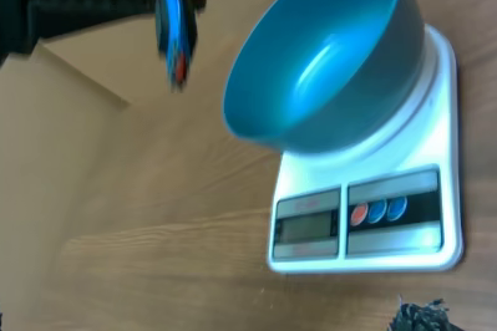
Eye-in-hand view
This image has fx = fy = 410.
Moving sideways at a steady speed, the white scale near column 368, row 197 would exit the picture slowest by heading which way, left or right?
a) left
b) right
a
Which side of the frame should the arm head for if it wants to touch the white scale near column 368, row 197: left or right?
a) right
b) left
a
